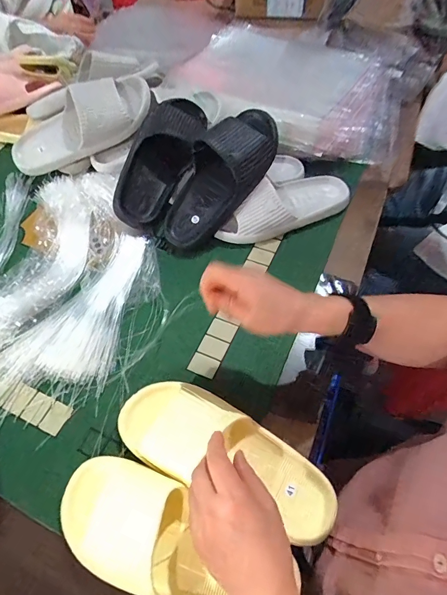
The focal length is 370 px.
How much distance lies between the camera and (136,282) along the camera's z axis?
0.596 meters

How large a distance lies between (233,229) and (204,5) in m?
1.022

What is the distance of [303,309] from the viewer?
40.1cm

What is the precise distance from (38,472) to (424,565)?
412mm

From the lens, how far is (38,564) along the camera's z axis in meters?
0.400

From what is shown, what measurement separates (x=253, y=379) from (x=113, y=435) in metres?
0.196

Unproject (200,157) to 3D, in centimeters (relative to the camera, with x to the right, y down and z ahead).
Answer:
(-3.8, -23.4, 60.9)

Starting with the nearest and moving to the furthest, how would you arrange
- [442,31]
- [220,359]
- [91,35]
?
[220,359], [442,31], [91,35]

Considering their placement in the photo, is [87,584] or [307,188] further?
[307,188]

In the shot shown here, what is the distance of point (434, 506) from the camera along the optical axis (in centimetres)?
28.4

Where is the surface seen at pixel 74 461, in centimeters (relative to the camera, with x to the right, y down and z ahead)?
(-18.4, 20.2, 45.0)

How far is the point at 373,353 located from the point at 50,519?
425mm

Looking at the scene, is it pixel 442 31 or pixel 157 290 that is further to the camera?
pixel 442 31

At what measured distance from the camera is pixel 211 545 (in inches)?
11.70

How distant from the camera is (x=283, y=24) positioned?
114.4 cm

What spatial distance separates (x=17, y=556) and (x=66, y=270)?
1.268 ft

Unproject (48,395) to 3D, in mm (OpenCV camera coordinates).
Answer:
(-238, 134, 497)

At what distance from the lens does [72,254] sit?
2.013 feet

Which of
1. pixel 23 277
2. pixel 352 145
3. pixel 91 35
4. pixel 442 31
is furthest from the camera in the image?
pixel 91 35

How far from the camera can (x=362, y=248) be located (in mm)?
670

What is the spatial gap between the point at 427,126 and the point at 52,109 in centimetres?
68.9

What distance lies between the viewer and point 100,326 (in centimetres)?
54.5

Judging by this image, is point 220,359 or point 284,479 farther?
point 220,359
